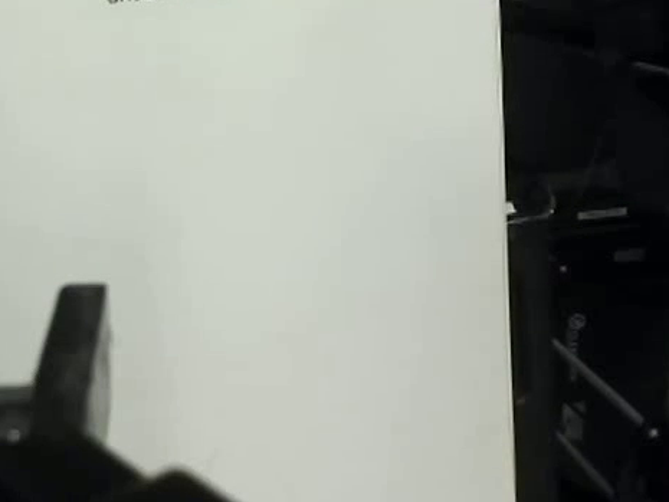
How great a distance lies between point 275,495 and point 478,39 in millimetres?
276

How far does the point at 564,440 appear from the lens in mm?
1144

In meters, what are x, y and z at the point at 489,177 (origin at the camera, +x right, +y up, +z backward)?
(0.081, 0.040, -0.580)

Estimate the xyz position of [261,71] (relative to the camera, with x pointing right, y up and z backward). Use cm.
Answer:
(-3.7, 9.1, -52.9)

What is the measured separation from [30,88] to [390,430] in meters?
0.28

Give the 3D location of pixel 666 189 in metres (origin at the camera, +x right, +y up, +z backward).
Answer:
(0.396, 0.077, -1.347)

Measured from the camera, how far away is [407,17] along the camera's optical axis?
21.30 inches

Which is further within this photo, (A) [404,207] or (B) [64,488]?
(A) [404,207]

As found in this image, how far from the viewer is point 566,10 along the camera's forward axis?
3.579ft

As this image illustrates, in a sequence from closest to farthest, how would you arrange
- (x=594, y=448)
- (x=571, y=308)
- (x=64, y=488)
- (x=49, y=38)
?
(x=64, y=488) → (x=49, y=38) → (x=594, y=448) → (x=571, y=308)

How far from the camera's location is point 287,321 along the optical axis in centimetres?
57.7

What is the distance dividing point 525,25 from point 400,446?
63.4 cm

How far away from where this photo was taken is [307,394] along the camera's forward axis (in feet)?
1.95

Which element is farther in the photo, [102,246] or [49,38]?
[102,246]

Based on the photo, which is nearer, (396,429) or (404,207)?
(404,207)

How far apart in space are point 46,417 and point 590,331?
111.3 cm

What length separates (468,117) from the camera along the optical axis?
56.6 centimetres

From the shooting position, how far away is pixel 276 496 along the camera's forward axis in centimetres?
61.1

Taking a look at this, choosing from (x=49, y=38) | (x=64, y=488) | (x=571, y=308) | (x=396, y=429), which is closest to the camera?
(x=64, y=488)

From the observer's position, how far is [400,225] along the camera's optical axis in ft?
1.89

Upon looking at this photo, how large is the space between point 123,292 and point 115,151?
76 millimetres

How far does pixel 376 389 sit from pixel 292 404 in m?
0.05

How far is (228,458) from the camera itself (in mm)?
595
